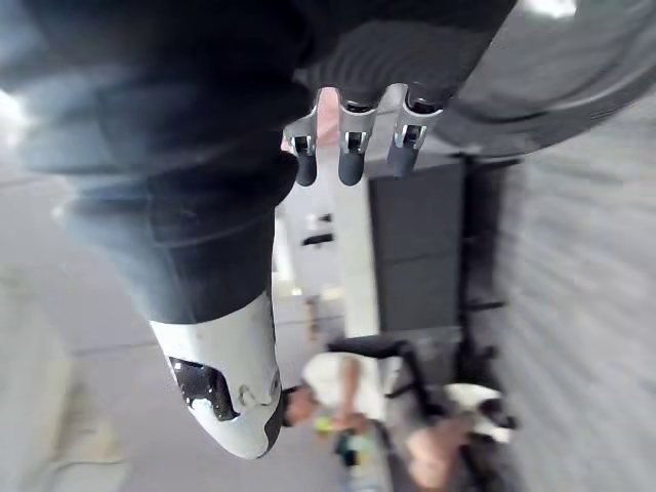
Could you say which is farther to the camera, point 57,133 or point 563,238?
point 563,238

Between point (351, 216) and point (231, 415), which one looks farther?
point (351, 216)

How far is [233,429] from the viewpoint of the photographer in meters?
0.105

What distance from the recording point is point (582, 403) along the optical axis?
0.988 metres

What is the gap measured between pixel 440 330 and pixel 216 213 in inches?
58.44

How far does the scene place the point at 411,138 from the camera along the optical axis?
0.455 ft

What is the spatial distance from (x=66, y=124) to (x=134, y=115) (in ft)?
0.040

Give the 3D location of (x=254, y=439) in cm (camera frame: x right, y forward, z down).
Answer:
(-2.4, 11.6, 6.8)

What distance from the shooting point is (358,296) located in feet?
4.399

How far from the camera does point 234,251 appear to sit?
7.1 cm

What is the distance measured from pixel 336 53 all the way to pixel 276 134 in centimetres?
2.8

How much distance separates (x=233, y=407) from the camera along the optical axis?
0.327ft

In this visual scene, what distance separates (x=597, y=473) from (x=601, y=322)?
516mm

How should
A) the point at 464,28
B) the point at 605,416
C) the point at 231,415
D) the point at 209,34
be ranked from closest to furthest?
the point at 209,34
the point at 464,28
the point at 231,415
the point at 605,416

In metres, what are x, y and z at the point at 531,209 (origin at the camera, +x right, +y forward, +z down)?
(0.740, 1.084, -0.169)

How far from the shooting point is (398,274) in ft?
4.221

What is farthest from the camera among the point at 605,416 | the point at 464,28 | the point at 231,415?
the point at 605,416

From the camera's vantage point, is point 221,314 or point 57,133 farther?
point 221,314

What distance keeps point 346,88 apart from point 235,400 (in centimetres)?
10.5

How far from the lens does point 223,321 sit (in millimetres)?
81

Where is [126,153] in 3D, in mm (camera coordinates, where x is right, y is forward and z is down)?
(-33, 53, -18)

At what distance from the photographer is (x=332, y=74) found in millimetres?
88

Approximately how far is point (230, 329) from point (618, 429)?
1.271 meters
